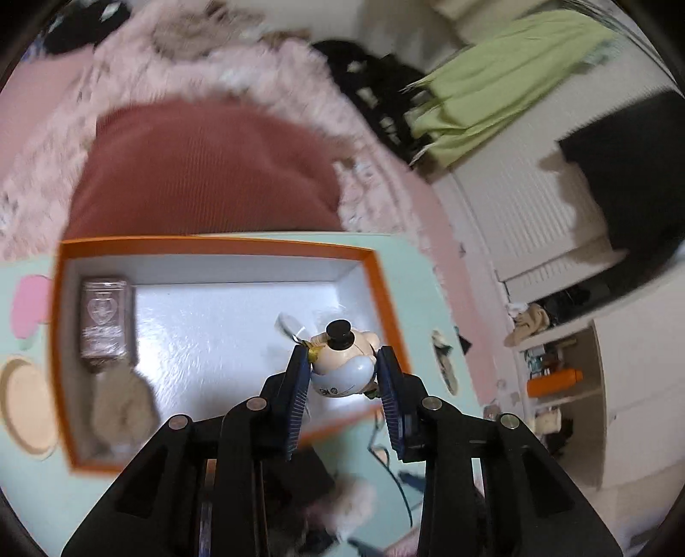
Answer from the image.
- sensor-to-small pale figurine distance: 10.7 centimeters.
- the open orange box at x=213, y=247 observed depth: 14.4 centimeters.
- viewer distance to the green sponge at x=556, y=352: No green sponge visible.
